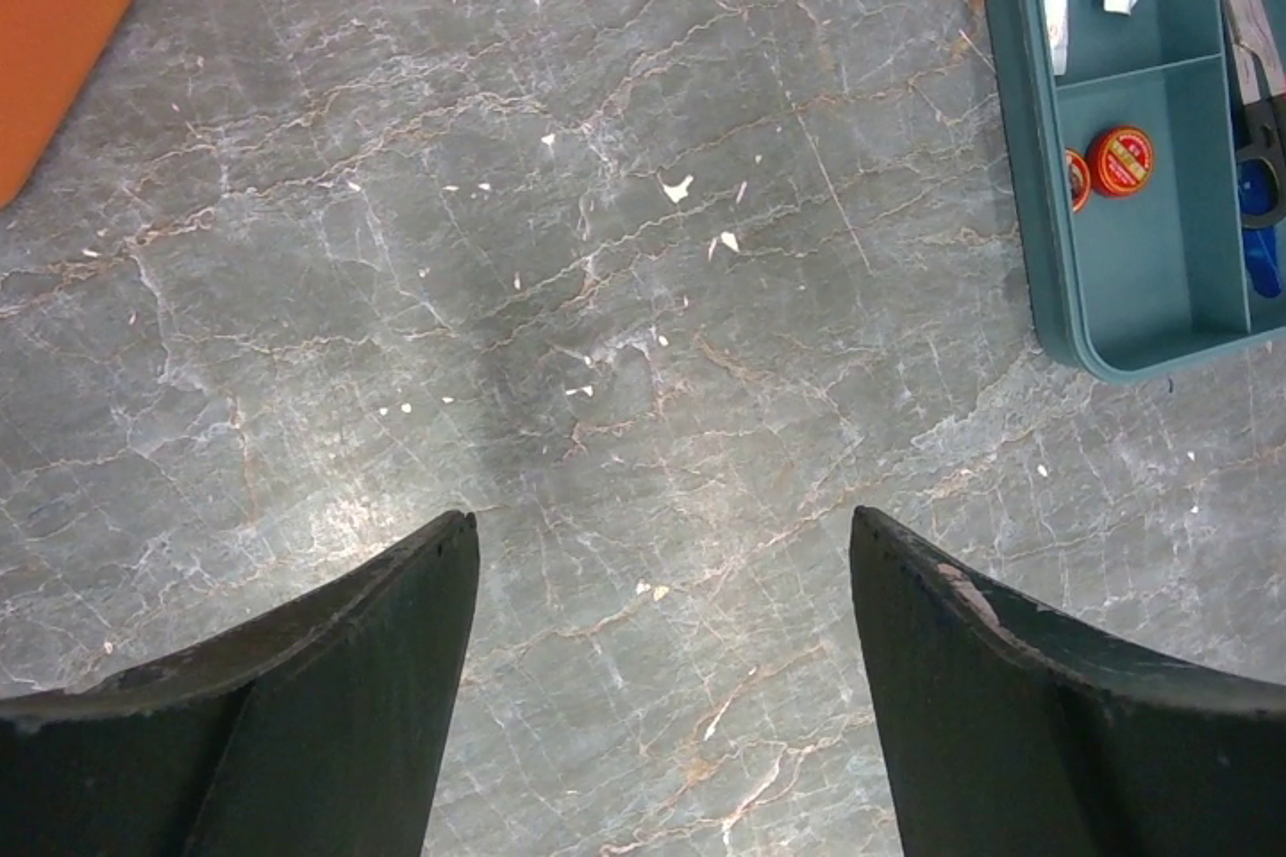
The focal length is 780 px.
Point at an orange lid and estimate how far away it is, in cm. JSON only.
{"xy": [1124, 147], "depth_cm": 29.0}
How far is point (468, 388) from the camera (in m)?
0.260
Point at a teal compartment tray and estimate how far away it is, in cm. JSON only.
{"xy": [1151, 304], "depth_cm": 31.0}
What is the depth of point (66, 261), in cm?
23.1
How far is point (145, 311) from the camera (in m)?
0.237
